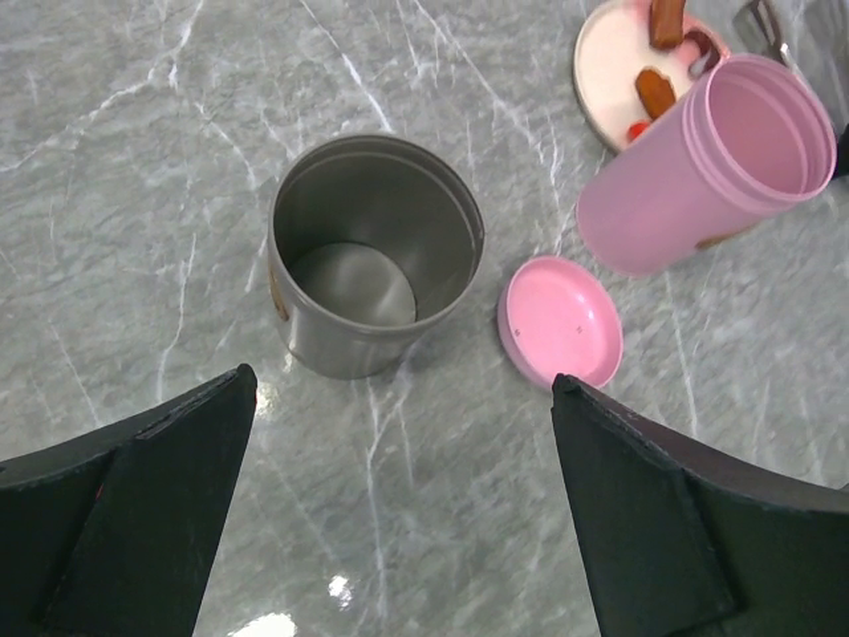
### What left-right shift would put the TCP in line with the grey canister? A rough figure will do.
Looks like 3 cm left.

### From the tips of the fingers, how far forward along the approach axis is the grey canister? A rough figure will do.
Around 20 cm forward.

